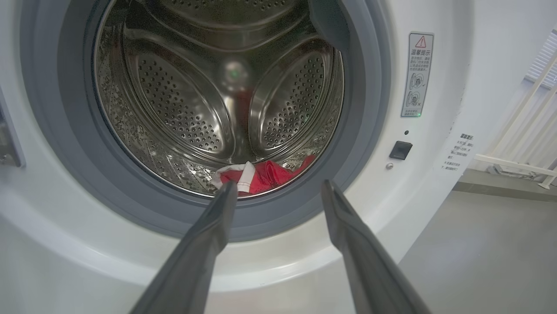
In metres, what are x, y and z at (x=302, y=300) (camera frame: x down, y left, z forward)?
(0.222, -0.037, 0.352)

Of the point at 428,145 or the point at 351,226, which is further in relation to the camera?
the point at 428,145

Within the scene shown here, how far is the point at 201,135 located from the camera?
0.574m

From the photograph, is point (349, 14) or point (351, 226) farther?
point (349, 14)

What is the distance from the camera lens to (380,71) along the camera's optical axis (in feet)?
0.649

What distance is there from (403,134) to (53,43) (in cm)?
33.3

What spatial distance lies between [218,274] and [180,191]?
135 mm

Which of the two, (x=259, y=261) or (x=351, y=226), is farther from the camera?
(x=259, y=261)

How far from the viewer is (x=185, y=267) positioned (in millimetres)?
63

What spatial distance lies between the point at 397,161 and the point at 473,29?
14.3 cm

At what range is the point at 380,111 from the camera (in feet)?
0.721

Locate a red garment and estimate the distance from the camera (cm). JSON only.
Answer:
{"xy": [265, 176], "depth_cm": 37.6}

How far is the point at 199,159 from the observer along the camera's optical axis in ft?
1.960

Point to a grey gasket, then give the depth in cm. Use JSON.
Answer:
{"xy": [56, 144], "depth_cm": 18.3}

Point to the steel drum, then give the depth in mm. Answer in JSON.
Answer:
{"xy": [182, 100], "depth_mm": 525}

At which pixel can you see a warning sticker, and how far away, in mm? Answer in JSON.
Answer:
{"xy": [416, 73], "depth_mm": 206}

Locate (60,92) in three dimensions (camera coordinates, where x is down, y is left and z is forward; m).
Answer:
(-0.064, 0.185, 0.167)

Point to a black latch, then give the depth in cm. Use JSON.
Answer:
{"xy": [400, 150], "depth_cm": 24.9}

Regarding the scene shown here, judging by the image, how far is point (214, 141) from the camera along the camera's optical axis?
0.583m

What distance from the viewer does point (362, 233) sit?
0.071 meters

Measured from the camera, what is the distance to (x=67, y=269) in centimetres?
23.6

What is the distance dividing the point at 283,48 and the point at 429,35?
13.97 inches
